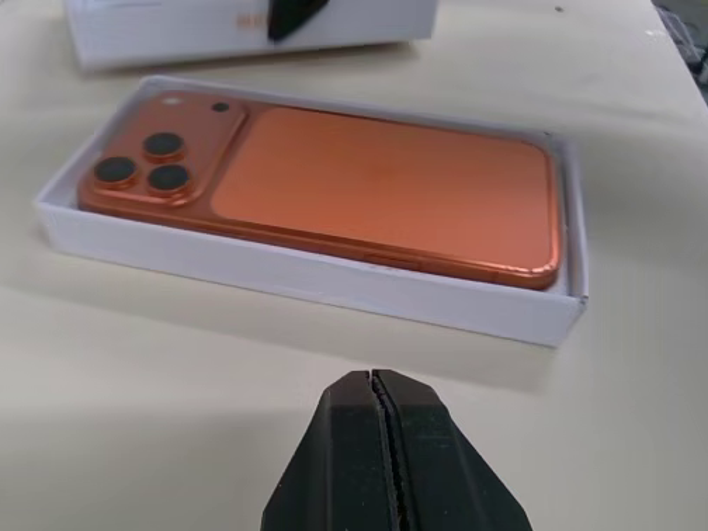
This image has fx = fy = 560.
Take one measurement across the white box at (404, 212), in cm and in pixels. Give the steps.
Physical size: about 17.5 cm
Edges: (79, 150), (584, 247)
Apparent size = sqrt((584 - 79)^2 + (247 - 150)^2) = 514 px
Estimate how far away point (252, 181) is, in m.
0.181
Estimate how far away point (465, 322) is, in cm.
16.6
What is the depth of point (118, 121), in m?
0.204
